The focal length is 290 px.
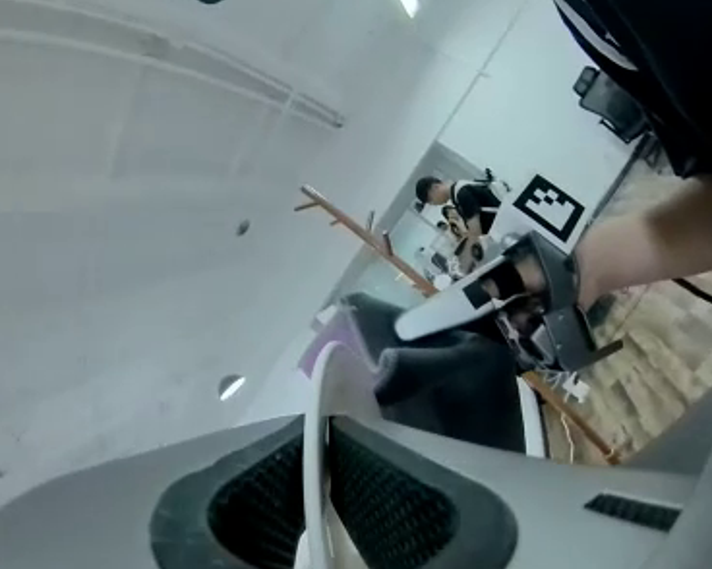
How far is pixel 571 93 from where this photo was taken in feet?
9.288

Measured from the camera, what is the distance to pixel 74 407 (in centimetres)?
304.6

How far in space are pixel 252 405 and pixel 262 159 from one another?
5086 mm

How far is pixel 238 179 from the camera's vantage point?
10.736 feet

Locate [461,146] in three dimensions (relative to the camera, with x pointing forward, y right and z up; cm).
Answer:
(347.1, 137.9, 175.1)

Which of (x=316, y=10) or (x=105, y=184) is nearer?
(x=105, y=184)

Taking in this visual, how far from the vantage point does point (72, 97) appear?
4.105ft

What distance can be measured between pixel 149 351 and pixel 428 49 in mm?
6011

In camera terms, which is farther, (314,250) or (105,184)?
(314,250)

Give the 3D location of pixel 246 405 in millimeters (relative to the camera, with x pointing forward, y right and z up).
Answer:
(5821, -2313, -2654)

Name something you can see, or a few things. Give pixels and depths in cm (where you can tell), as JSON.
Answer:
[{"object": "plate", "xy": [318, 480]}, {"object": "cloth", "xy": [449, 372], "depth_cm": 21.6}]

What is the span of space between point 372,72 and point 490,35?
1.643m

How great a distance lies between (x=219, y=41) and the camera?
5.452ft

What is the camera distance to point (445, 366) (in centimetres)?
21.6

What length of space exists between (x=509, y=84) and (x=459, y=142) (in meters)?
1.002

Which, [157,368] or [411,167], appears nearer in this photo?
[411,167]

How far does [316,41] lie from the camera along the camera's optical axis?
2561 mm

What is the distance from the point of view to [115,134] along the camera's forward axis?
1.721 metres
